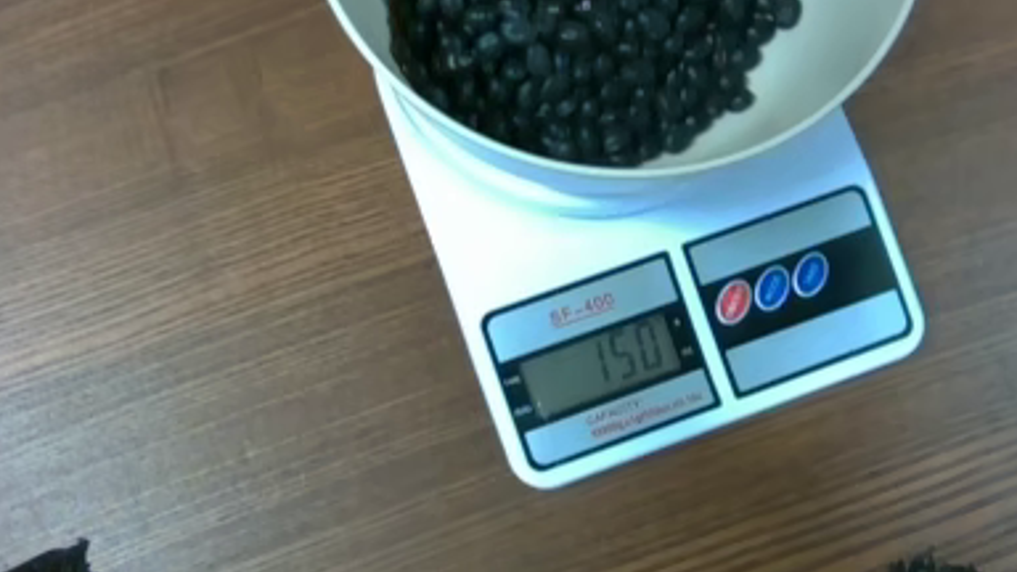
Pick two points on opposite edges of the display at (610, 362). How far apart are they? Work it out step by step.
Real span ≈ 5.0 cm
Opposite edges: (532, 393), (670, 340)
Span in the image = √((670 - 532)² + (393 - 340)²) = 148 px
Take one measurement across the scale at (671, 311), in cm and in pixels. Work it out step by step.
Real span ≈ 15.0 cm
Opposite edges: (452, 291), (859, 147)
Span in the image = √((859 - 452)² + (291 - 147)²) = 432 px
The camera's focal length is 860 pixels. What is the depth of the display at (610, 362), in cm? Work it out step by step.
Depth = focal length × real span / span in the image = 860 × 5.0 / 148 = 29.1 cm
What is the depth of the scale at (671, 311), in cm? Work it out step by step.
Depth = focal length × real span / span in the image = 860 × 15.0 / 432 = 29.9 cm
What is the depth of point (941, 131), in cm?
32.7
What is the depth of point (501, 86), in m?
0.27
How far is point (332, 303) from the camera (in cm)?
30.9
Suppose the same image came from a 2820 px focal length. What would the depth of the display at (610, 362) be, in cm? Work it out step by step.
Depth = focal length × real span / span in the image = 2820 × 5.0 / 148 = 95.3 cm
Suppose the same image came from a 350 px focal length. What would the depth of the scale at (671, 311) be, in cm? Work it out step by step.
Depth = focal length × real span / span in the image = 350 × 15.0 / 432 = 12.2 cm
